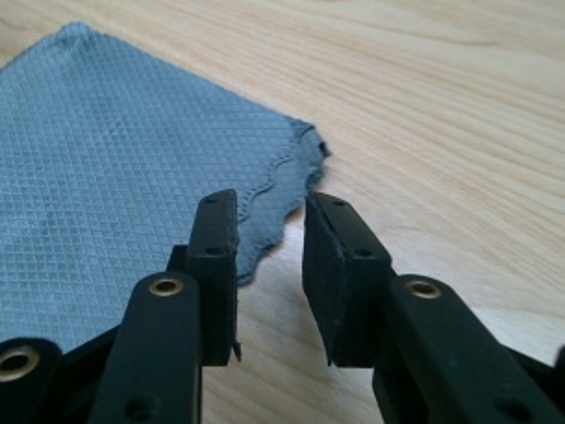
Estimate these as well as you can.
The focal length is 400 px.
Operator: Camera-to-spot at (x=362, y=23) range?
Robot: 17.9 cm.
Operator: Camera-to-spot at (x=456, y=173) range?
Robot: 14.1 cm.
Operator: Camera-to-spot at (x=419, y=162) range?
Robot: 14.3 cm.
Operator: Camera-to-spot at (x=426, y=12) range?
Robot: 18.3 cm.
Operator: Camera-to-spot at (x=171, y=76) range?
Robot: 15.4 cm.
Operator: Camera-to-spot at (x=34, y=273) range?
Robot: 11.5 cm.
